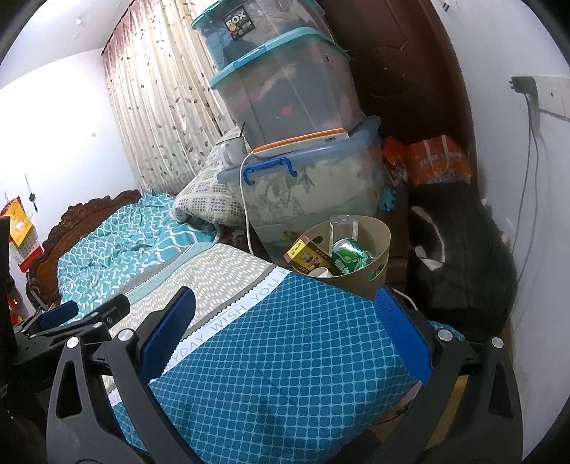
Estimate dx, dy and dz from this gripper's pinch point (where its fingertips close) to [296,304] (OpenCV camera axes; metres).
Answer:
(0.017, 0.074, 0.180)

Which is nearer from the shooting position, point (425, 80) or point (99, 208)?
point (425, 80)

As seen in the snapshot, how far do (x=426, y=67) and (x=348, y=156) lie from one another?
97.0cm

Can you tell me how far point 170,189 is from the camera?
1.930 meters

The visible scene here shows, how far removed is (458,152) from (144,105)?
242.5cm

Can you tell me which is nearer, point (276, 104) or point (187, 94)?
point (276, 104)

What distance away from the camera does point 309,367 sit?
21.0 cm

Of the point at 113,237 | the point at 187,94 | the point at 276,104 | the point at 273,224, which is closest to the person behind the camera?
the point at 276,104

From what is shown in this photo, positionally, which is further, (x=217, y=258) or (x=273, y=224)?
(x=273, y=224)

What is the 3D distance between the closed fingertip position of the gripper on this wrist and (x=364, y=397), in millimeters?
148

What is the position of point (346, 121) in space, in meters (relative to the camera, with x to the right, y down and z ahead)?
(0.169, -0.294, 0.531)

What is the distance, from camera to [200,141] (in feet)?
4.791

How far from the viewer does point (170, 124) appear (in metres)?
1.477

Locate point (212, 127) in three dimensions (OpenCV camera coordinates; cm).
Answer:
(-50.0, -69.8, 134.7)

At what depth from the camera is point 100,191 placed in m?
1.749

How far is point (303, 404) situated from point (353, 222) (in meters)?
0.389

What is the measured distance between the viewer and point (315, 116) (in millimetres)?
506

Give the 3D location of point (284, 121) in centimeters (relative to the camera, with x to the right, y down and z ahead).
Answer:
(-0.1, -29.1, 54.6)

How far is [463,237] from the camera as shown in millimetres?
511

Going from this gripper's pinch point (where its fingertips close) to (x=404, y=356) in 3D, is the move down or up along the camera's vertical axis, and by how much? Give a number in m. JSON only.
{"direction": "down", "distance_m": 0.019}

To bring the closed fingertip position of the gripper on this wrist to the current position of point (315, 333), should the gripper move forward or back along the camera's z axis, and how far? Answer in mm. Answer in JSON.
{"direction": "forward", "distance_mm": 121}

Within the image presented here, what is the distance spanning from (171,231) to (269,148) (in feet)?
2.007

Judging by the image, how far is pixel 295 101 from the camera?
19.55 inches

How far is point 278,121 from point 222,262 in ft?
1.320

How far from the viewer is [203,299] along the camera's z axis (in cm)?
40.5

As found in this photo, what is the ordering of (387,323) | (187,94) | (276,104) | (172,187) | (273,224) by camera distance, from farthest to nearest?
(172,187), (187,94), (273,224), (276,104), (387,323)

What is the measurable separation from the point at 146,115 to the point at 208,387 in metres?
2.194
